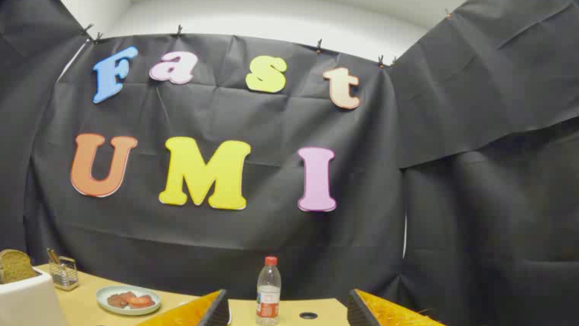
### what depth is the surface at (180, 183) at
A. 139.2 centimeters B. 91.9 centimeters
B. 91.9 centimeters

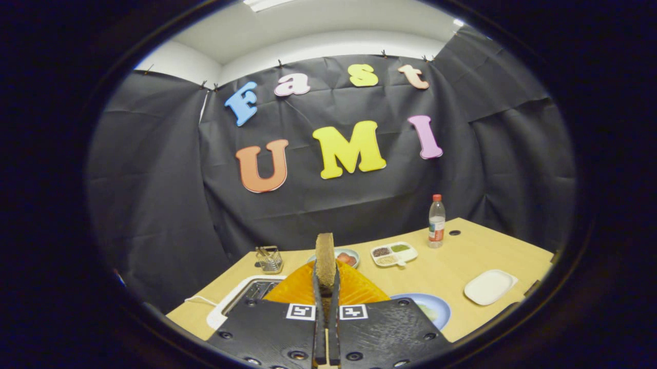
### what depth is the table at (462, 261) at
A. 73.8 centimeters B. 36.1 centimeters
B. 36.1 centimeters

